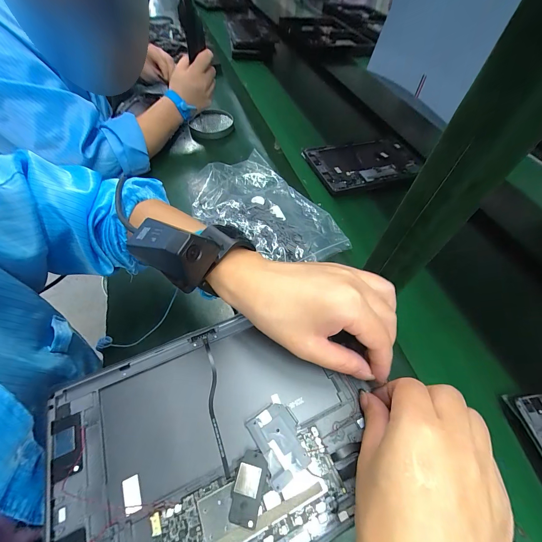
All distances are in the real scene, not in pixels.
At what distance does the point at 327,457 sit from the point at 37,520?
22.0 centimetres

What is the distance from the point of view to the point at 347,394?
21.7 centimetres

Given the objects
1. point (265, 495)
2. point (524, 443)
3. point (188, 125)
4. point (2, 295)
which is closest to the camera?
point (265, 495)

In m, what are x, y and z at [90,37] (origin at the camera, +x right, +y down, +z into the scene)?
(-0.723, -0.936, 1.060)

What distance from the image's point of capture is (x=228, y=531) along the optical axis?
0.554 ft

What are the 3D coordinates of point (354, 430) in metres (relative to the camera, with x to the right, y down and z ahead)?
(0.064, 0.122, 0.202)

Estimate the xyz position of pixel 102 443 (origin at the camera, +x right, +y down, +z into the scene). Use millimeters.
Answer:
(-127, 130, 199)

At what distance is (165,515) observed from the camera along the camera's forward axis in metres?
0.174

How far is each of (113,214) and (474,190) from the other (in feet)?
1.008

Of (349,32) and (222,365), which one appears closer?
(222,365)

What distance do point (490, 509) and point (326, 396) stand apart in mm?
108

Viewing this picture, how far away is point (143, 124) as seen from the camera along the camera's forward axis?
0.583 meters

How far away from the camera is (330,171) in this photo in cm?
59.2

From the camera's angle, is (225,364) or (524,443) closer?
(225,364)

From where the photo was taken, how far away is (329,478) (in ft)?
0.606

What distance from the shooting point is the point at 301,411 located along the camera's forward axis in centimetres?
21.1

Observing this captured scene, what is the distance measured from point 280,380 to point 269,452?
0.052m

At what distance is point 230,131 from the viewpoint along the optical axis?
66.0 cm

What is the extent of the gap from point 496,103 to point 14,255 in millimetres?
357

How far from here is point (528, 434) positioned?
0.307 m

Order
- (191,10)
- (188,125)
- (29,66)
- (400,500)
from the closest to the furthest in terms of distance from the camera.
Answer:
(400,500), (29,66), (191,10), (188,125)

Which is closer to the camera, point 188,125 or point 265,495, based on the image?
point 265,495

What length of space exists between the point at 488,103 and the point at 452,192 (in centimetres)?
5.9
